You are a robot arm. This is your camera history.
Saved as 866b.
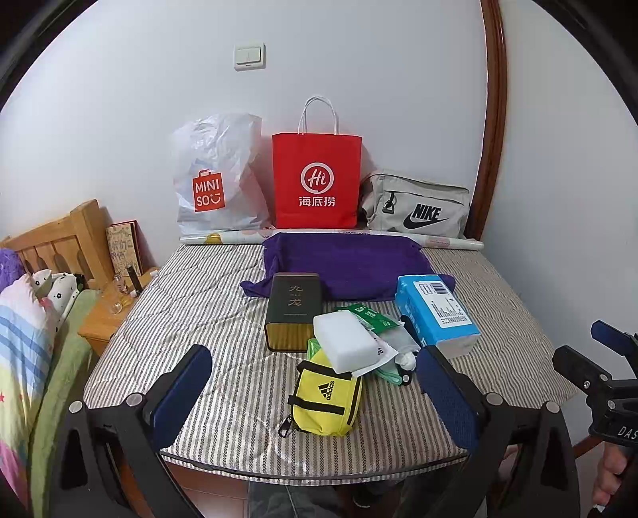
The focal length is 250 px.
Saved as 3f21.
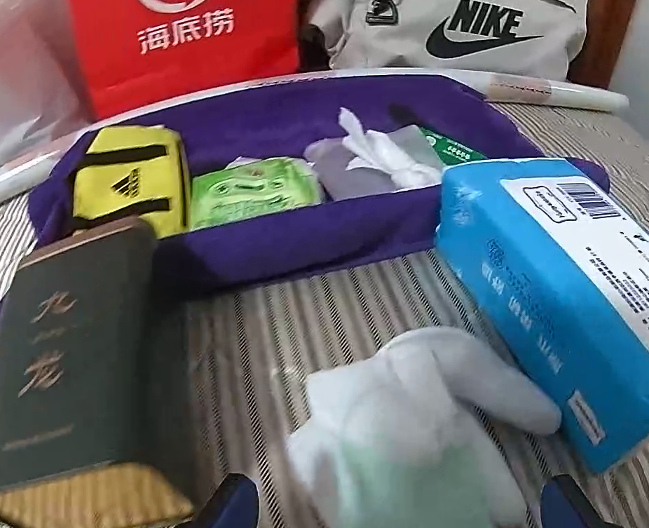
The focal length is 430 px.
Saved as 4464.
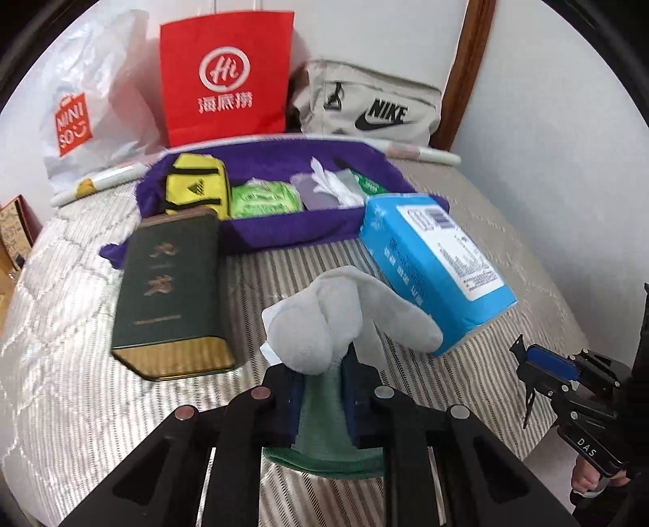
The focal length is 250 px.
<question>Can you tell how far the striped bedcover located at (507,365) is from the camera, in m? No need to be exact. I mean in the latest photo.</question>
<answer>0.20 m</answer>
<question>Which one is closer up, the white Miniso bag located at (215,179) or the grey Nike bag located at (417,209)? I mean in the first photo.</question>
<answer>the white Miniso bag</answer>
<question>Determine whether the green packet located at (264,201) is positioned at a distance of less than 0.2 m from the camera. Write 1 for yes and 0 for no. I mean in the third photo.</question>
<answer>0</answer>
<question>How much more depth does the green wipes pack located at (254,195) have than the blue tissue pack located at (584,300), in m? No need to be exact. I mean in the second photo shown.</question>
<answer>0.10 m</answer>
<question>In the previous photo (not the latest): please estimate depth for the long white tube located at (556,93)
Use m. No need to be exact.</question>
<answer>0.43 m</answer>
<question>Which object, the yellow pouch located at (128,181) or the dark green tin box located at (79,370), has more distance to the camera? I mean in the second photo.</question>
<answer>the yellow pouch</answer>
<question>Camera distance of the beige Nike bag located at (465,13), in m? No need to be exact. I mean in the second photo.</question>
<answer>0.39 m</answer>
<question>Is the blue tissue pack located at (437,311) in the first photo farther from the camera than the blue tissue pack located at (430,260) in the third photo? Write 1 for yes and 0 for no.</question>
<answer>1</answer>
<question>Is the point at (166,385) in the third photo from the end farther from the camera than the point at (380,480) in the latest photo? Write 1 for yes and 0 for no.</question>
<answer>0</answer>
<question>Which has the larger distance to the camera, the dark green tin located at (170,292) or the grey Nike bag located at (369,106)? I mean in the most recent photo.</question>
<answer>the grey Nike bag</answer>
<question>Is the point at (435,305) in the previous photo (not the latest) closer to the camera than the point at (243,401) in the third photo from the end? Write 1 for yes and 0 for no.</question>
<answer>1</answer>
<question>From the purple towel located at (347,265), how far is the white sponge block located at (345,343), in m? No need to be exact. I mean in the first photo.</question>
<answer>0.30 m</answer>
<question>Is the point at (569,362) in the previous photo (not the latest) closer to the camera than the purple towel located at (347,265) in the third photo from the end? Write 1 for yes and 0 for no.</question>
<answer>1</answer>
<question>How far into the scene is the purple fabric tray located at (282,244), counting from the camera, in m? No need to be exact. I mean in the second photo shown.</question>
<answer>0.22 m</answer>
